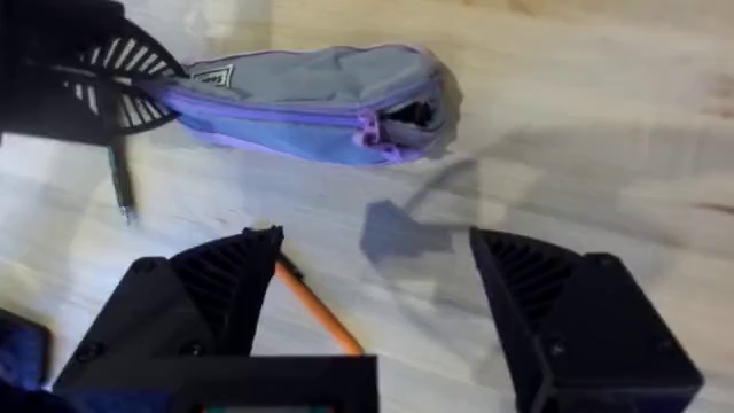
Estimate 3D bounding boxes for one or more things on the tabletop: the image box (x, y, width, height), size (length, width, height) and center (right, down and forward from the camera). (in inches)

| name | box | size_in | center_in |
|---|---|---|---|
| gray purple pencil case | [141, 44, 305, 121] | [7.3, 3.0, 3.7] | [-1.6, -2.8, 11.7] |

